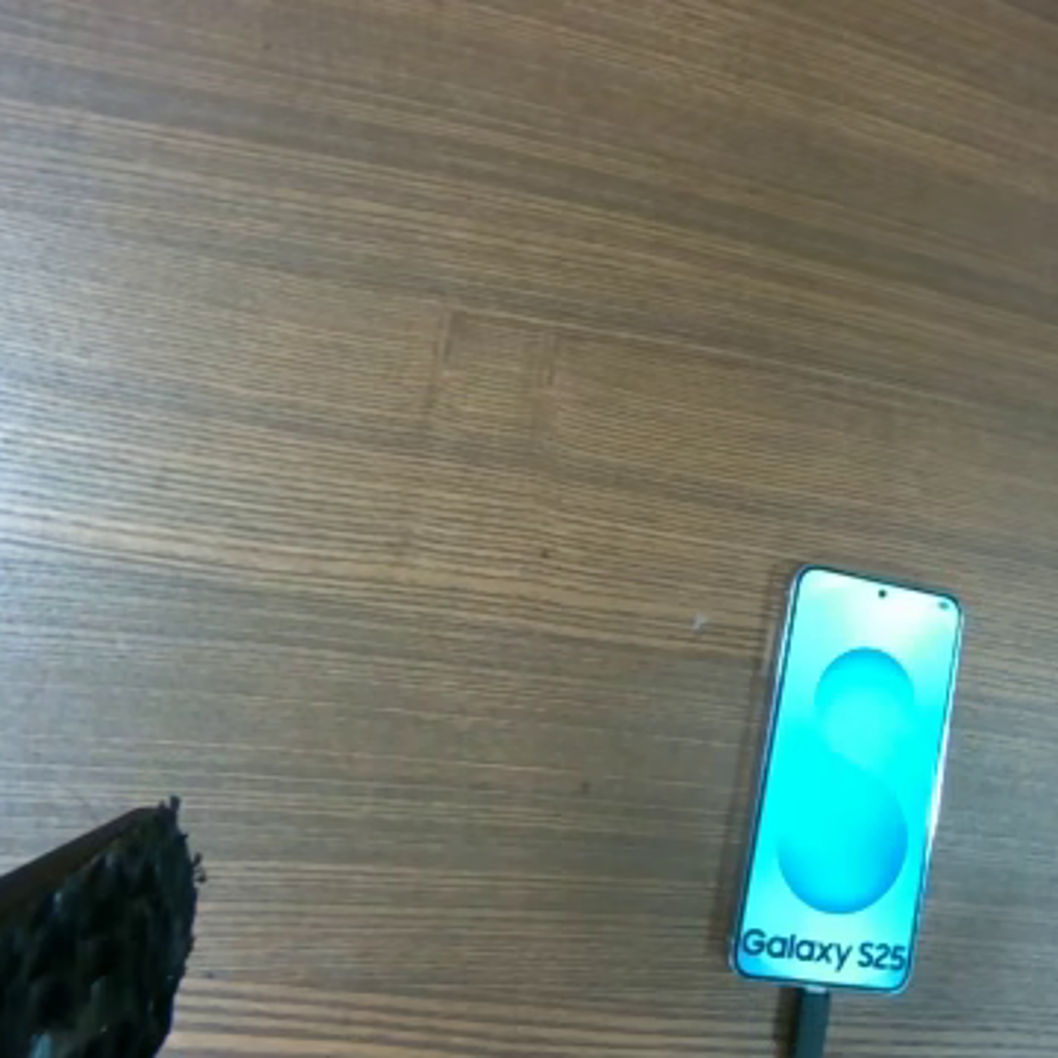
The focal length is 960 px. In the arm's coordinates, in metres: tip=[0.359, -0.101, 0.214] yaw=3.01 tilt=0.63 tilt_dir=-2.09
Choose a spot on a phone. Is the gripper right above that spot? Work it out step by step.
Phone: pixel (874, 630)
Spot straight below the gripper: (462, 714)
Error right in the picture ~ 0.147 m
Error up in the picture ~ 0.030 m
Picture right, in the arm's axes = (cos(yaw), sin(yaw)) = (cos(3.01), sin(3.01)) = (-0.991, 0.131)
Picture up, in the arm's axes = (-sin(yaw), cos(yaw)) = (-0.131, -0.991)
Move = error right * picture right + error up * picture up = 0.147 * (-0.991, 0.131) + 0.030 * (-0.131, -0.991) = (-0.150, -0.010) m
Target = tip + move = (0.359, -0.101) + (-0.150, -0.010) = (0.209, -0.111) m
Length of the move = sqrt((-0.150)**2 + (-0.010)**2) = 0.150 m
Lined up (within 0.02 m)? 0.150 >= 0.02, so no
